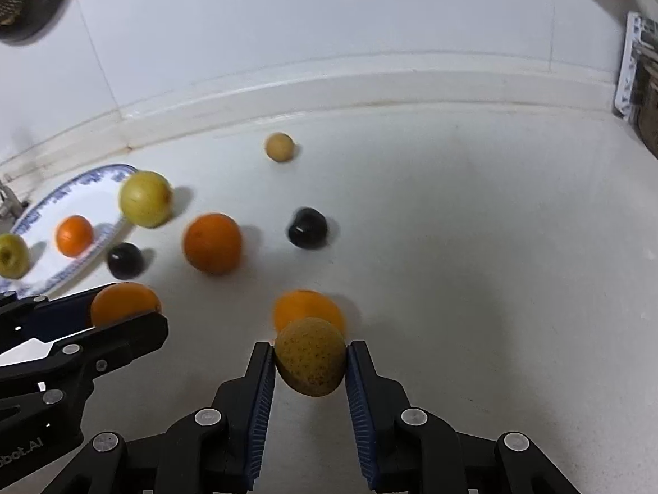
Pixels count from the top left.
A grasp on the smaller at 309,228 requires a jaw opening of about 24 mm.
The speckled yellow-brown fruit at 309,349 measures 23 mm across.
